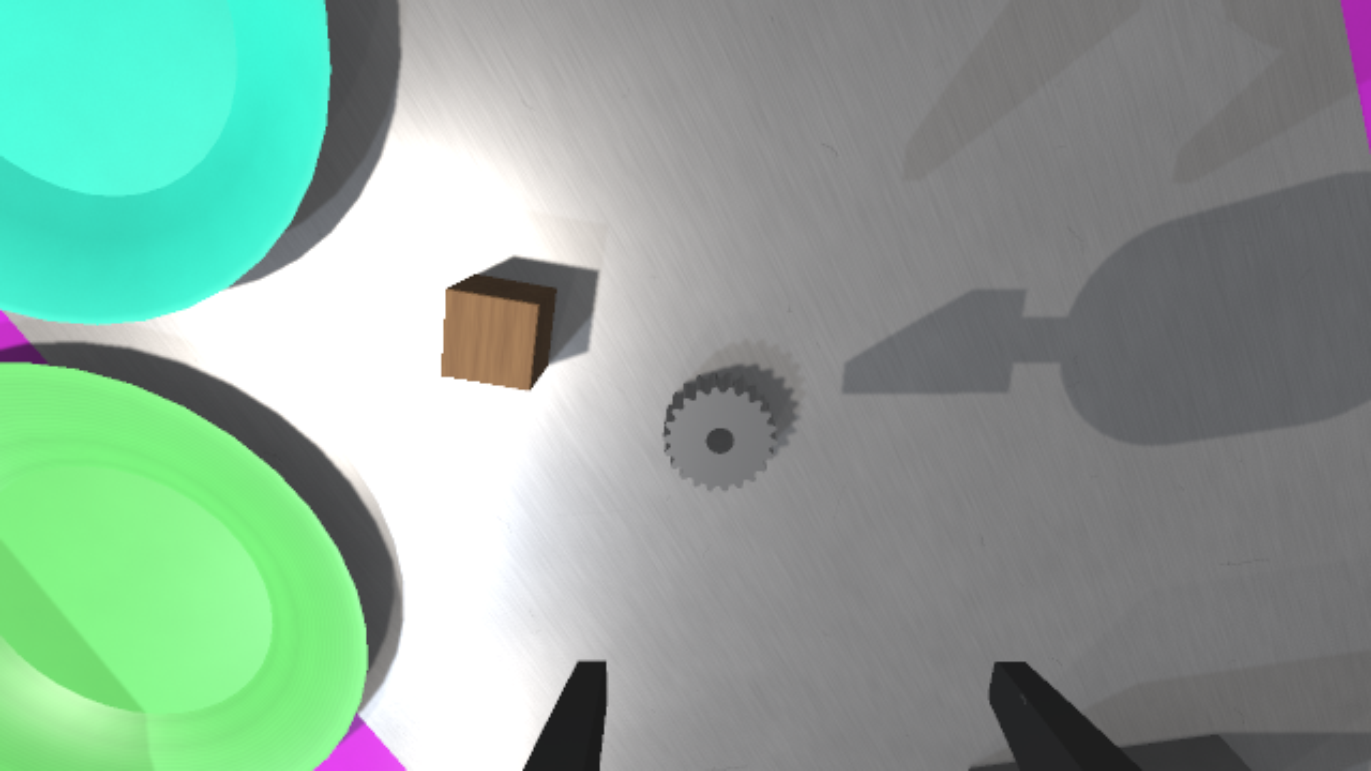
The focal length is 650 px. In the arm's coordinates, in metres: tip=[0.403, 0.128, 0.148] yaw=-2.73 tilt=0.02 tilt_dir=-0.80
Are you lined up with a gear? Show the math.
Gear: at (718, 450)
Going straight down, the gripper lands at: (751, 452)
Error right in the image ~ -0.011 m
Error up in the image ~ 0.000 m
Image right, in the arm's axes = (cos(yaw), sin(yaw)) = (cos(-2.73), sin(-2.73)) = (-0.916, -0.400)
Image up, in the arm's axes = (-sin(yaw), cos(yaw)) = (0.400, -0.916)
Move = error right * image right + error up * image up = -0.011 * (-0.916, -0.400) + 0.000 * (0.400, -0.916) = (0.010, 0.004) m
Target = tip + move = (0.403, 0.128) + (0.010, 0.004) = (0.413, 0.132) m
Distance to move = sqrt(0.010**2 + 0.004**2) = 0.011 m
Lined up (within 0.02 m)? 0.011 < 0.02, so yes
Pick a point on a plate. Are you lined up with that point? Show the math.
Plate: at (151, 148)
Going straight down, the gripper lands at: (751, 452)
Error right in the image ~ -0.195 m
Error up in the image ~ 0.100 m
Image right, in the arm's axes = (cos(yaw), sin(yaw)) = (cos(-2.73), sin(-2.73)) = (-0.916, -0.400)
Image up, in the arm's axes = (-sin(yaw), cos(yaw)) = (0.400, -0.916)
Move = error right * image right + error up * image up = -0.195 * (-0.916, -0.400) + 0.100 * (0.400, -0.916) = (0.219, -0.014) m
Target = tip + move = (0.403, 0.128) + (0.219, -0.014) = (0.622, 0.114) m
Distance to move = sqrt(0.219**2 + (-0.014)**2) = 0.219 m
Lined up (within 0.02 m)? 0.219 >= 0.02, so no
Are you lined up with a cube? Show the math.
Cube: at (498, 330)
Going straight down, the gripper lands at: (751, 452)
Error right in the image ~ -0.081 m
Error up in the image ~ 0.046 m
Image right, in the arm's axes = (cos(yaw), sin(yaw)) = (cos(-2.73), sin(-2.73)) = (-0.916, -0.400)
Image up, in the arm's axes = (-sin(yaw), cos(yaw)) = (0.400, -0.916)
Move = error right * image right + error up * image up = -0.081 * (-0.916, -0.400) + 0.046 * (0.400, -0.916) = (0.093, -0.010) m
Target = tip + move = (0.403, 0.128) + (0.093, -0.010) = (0.496, 0.118) m
Distance to move = sqrt(0.093**2 + (-0.010)**2) = 0.094 m
Lined up (within 0.02 m)? 0.094 >= 0.02, so no
